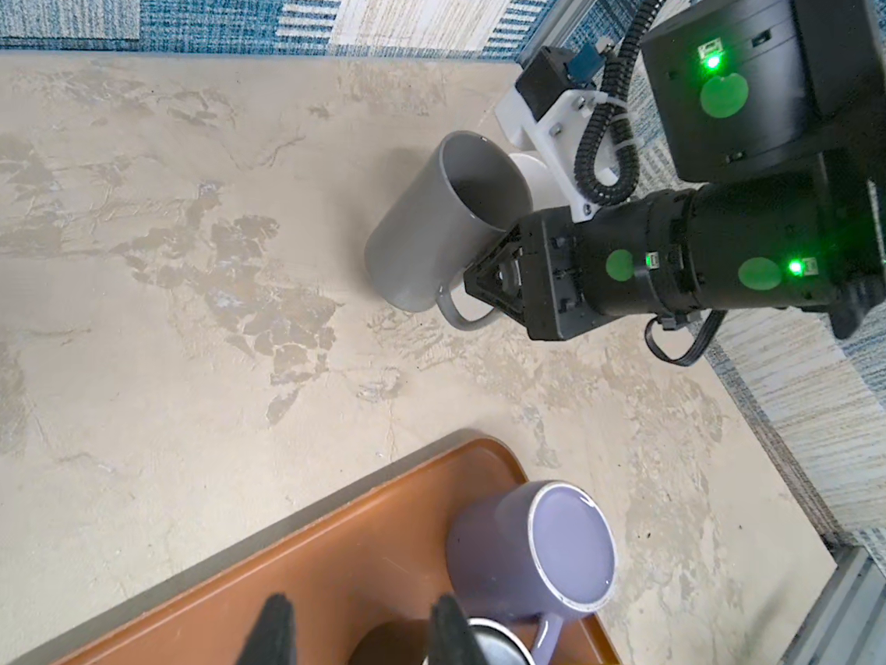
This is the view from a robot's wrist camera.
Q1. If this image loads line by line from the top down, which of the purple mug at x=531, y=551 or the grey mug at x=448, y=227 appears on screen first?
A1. the grey mug

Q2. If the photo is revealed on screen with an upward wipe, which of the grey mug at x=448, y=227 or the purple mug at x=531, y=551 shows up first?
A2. the purple mug

